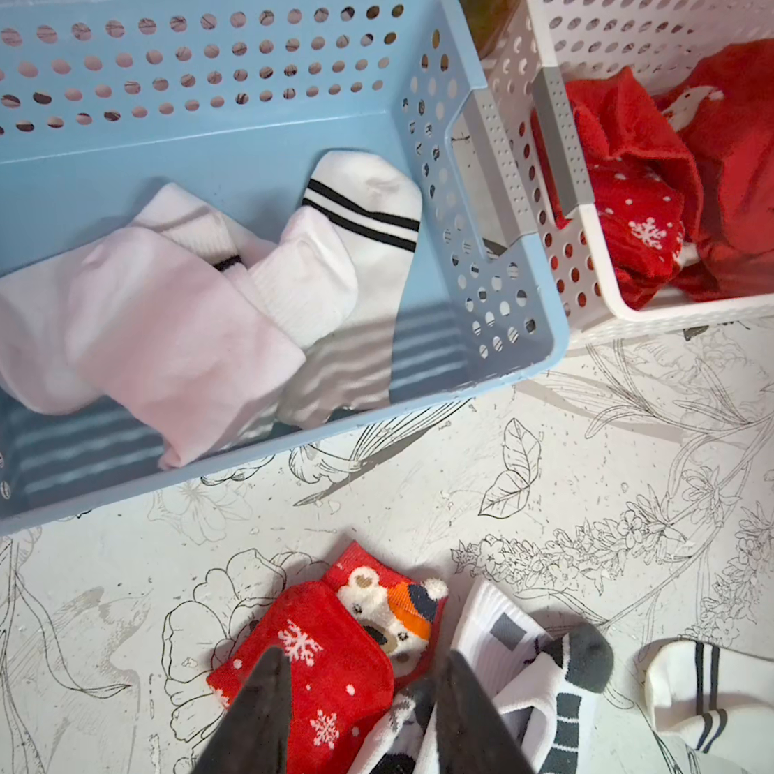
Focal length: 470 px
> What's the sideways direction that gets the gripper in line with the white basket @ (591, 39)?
Right
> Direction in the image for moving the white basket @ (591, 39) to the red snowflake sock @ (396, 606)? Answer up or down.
Down
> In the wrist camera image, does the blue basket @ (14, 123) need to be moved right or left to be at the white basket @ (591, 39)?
Right
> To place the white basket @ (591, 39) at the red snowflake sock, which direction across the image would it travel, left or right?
Left
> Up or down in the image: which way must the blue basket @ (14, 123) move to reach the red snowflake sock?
Down
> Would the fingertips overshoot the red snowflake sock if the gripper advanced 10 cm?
No
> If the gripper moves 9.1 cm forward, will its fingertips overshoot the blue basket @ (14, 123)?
No
